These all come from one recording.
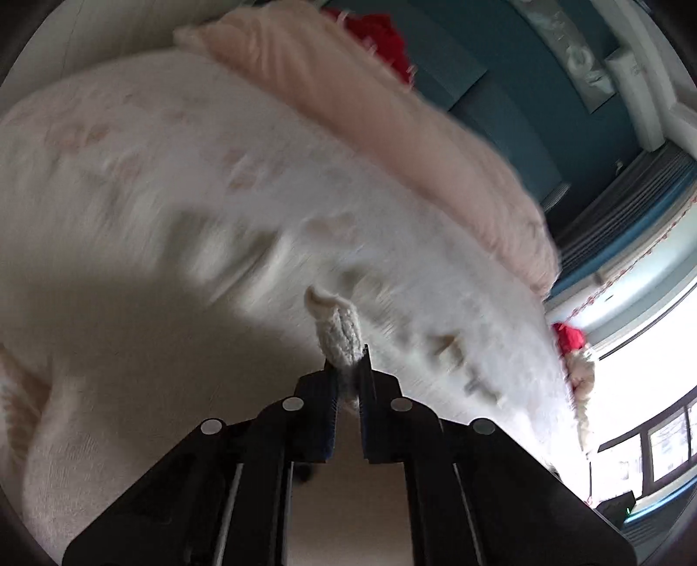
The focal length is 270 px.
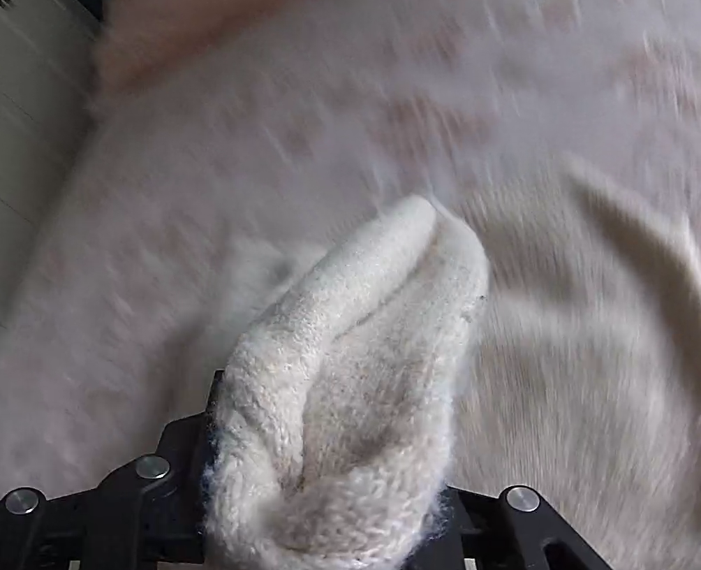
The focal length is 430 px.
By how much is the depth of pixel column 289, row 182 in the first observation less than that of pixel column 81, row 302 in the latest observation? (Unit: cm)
17.1
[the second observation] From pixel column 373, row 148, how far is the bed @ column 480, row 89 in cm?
12.2
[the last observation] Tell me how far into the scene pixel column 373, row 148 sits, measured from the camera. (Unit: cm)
37.9
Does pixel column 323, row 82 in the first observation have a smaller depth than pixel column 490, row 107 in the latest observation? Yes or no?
No.
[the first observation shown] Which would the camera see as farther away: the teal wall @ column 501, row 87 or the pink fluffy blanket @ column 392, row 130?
teal wall
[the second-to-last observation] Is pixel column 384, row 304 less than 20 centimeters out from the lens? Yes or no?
No.
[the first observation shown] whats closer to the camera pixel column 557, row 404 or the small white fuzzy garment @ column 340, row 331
small white fuzzy garment @ column 340, row 331
